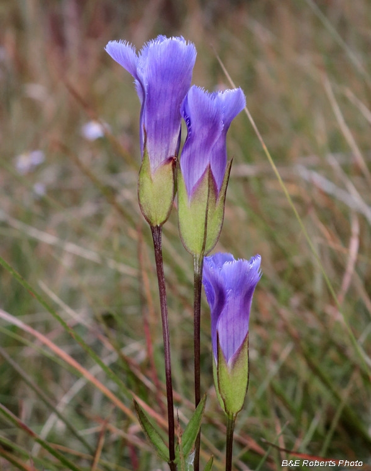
The breadth of the green calyx at column 201, row 211 is about 1.1 cm.
Looking at the green calyx at column 201, row 211 and the flower tube at column 158, row 115, the one that is larger in reality is the flower tube.
The photo places the green calyx at column 201, row 211 at a depth of 16.1 cm.
The photo places the flower tube at column 158, row 115 at a depth of 15.9 cm.
